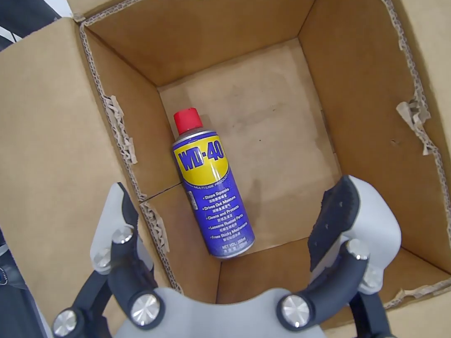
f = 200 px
Give your best guess for how wide the spray can is. Tell me briefly.
6.3 cm or so.
If you measured the spray can with a tape, what would you get along its longest side? Tell me briefly.
19.5 cm end to end.
Could you estimate how far the spray can is from the camera? Tell me briefly.
Roughly 23.9 cm from the viewpoint.
